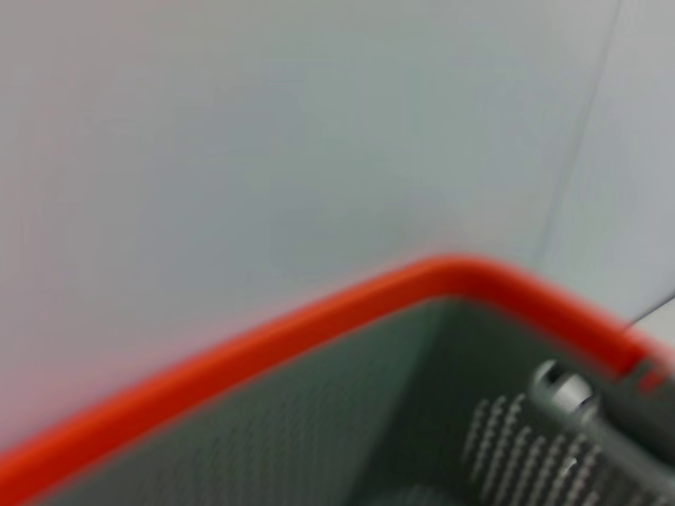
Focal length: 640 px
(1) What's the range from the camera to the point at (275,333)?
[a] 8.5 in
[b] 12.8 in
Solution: b
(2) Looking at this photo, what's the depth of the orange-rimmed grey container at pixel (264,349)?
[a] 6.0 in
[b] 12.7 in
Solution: b
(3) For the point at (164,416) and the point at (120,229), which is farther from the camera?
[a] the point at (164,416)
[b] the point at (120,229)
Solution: a
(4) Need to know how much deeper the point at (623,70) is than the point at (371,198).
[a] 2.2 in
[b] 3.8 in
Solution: b
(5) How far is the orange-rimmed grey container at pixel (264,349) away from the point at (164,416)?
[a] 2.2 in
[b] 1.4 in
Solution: a
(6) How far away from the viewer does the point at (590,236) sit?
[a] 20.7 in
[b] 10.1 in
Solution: a
